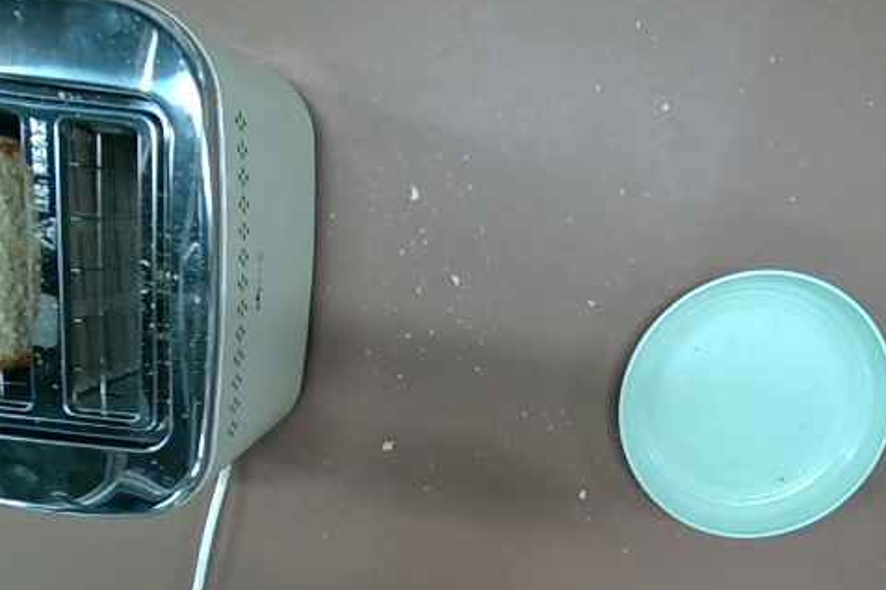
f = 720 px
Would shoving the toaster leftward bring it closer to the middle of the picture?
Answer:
No
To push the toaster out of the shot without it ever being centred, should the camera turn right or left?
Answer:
Right
